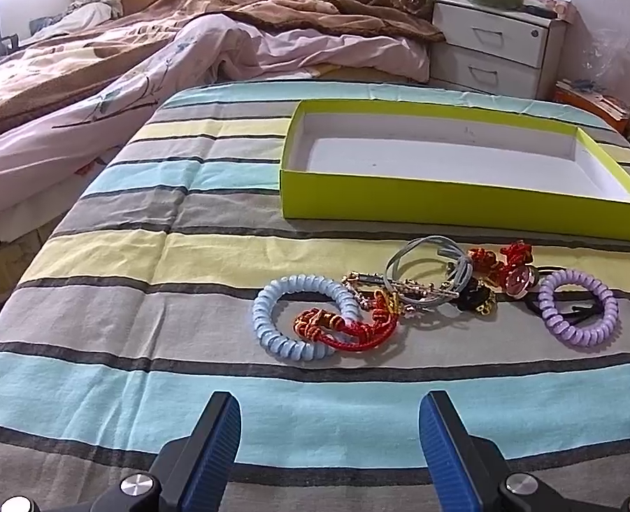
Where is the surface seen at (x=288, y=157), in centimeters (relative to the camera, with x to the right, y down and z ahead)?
(-1.9, -7.1, 30.2)

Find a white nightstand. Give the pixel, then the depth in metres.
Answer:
[499, 45], 1.166 metres

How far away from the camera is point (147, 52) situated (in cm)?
94.8

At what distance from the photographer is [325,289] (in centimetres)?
22.5

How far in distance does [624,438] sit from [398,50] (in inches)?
48.80

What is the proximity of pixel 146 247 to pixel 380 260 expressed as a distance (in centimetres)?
14.3

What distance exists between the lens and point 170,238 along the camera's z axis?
10.31 inches

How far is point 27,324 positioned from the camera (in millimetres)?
202

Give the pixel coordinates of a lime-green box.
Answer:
(450, 203)

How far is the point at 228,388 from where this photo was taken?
0.591ft

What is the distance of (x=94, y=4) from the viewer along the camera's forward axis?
2109mm

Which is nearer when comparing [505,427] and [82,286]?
[505,427]

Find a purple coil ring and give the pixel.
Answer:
[576, 304]

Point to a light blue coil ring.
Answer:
(296,315)

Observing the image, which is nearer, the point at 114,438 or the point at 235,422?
the point at 235,422

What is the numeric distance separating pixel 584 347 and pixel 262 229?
0.204 m

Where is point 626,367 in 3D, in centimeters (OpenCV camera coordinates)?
(16.7, 5.7, 18.1)

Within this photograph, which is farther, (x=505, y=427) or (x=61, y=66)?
(x=61, y=66)

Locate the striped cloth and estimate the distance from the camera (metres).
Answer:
(129, 290), 0.225 metres

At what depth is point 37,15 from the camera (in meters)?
2.033

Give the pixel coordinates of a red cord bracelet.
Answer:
(349,329)

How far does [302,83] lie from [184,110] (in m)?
0.146

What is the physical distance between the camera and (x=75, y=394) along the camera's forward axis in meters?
0.171
